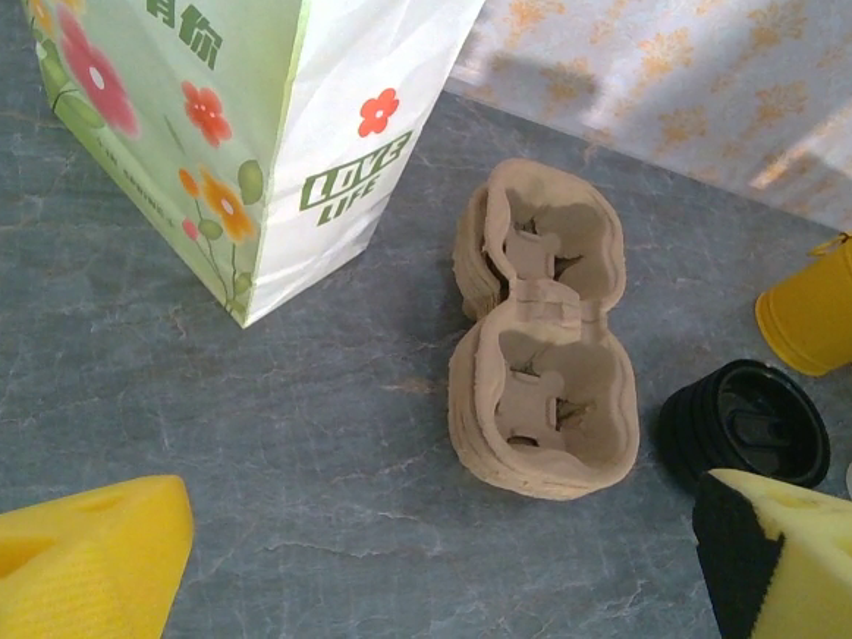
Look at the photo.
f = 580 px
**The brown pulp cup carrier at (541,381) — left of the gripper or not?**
No.

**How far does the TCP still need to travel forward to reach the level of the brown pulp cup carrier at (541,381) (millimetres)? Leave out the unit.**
242

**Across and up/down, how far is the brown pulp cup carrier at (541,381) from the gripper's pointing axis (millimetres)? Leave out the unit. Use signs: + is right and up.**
67, -145

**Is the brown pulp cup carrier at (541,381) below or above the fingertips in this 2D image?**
Above.

